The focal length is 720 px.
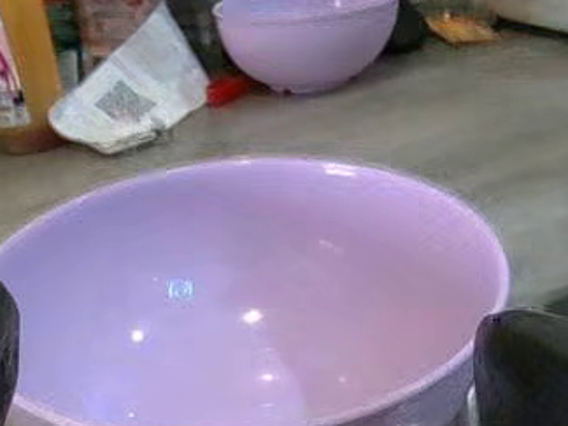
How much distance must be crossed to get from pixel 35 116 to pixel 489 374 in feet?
1.410

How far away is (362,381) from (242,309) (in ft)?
0.170

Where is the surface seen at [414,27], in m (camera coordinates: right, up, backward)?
(0.108, 0.155, -0.635)

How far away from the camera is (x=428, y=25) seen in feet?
2.201

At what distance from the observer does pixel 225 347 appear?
236 mm

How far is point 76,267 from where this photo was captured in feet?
0.749

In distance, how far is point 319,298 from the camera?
239mm

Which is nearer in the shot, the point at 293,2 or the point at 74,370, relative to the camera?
the point at 74,370

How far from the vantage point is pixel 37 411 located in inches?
5.77

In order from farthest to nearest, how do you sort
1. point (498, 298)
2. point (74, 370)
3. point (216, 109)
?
point (216, 109) → point (74, 370) → point (498, 298)

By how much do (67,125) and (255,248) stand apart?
274 millimetres

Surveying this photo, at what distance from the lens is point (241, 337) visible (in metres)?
0.239

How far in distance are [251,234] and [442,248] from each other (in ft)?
0.234

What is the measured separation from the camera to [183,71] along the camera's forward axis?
54.8 cm

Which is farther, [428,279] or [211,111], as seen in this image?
[211,111]

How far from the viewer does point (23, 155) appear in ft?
1.586

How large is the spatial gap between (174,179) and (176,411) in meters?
0.084

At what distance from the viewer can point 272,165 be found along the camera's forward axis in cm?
25.5

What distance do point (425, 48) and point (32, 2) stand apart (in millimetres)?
340

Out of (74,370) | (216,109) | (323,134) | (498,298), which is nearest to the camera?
(498,298)

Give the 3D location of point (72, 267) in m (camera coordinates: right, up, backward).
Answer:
(-0.069, -0.018, -0.227)

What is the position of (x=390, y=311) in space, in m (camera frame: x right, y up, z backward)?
(0.032, -0.030, -0.220)

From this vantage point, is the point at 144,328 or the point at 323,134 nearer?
the point at 144,328
